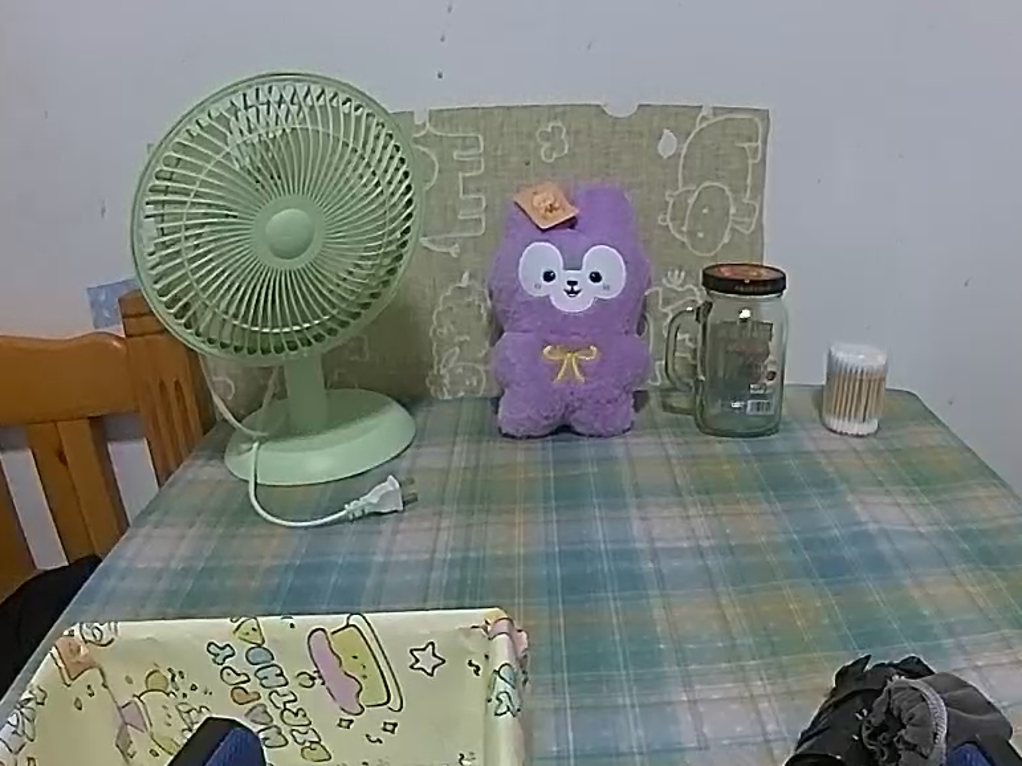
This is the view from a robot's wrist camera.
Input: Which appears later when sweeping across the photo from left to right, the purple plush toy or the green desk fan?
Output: The purple plush toy.
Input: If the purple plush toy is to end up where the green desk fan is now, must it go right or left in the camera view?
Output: Left.
